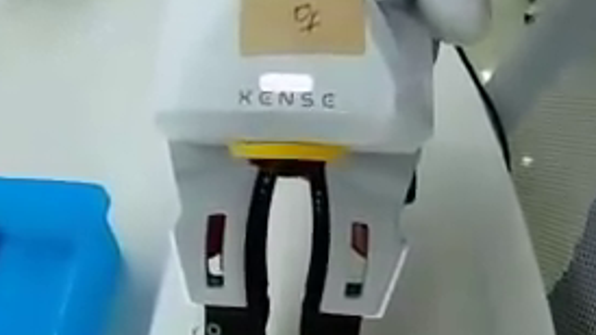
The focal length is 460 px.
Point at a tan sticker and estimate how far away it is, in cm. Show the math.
Pixel: (290, 20)
Opposite edges: (240, 21), (364, 21)
Span in the image = 364 - 240 = 124 px
Physical span ≈ 2.5 cm
Distance from the camera = focal length × physical span / span in the image = 460 × 2.5 / 124 = 9.3 cm
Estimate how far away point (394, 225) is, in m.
0.152
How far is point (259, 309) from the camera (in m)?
0.163
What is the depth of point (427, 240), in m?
0.267
